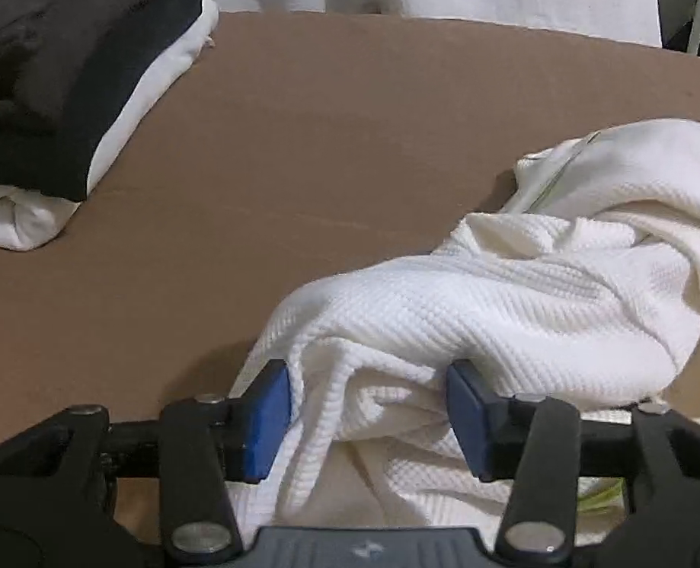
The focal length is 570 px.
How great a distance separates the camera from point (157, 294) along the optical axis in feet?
0.953

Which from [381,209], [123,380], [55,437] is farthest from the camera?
[381,209]

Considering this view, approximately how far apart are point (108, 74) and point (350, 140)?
0.589ft

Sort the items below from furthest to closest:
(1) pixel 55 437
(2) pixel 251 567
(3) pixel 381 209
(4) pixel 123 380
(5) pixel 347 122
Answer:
(5) pixel 347 122, (3) pixel 381 209, (4) pixel 123 380, (1) pixel 55 437, (2) pixel 251 567

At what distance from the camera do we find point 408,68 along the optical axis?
0.516 meters

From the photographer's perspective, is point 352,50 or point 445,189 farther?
point 352,50

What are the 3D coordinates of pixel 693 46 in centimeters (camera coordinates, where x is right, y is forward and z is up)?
(68.7, 92.1, 47.0)

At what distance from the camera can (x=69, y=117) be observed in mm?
304

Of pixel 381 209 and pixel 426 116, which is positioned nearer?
pixel 381 209

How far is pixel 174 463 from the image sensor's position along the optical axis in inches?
3.19

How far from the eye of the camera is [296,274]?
29.9cm

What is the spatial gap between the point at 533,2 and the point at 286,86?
0.519 m

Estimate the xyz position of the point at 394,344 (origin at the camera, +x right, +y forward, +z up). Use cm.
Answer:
(1.1, 14.2, -1.5)

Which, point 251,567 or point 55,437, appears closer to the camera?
point 251,567

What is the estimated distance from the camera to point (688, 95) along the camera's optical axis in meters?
0.510

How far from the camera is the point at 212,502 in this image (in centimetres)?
7.1

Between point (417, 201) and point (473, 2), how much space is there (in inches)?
22.77

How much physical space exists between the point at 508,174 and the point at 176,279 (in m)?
0.225

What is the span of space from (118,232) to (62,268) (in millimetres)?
42

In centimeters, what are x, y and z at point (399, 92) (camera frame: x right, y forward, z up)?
(4.2, 47.2, 16.4)

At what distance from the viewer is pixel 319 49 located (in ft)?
1.824

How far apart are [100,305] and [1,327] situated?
0.060 meters

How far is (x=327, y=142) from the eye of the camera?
40.3cm
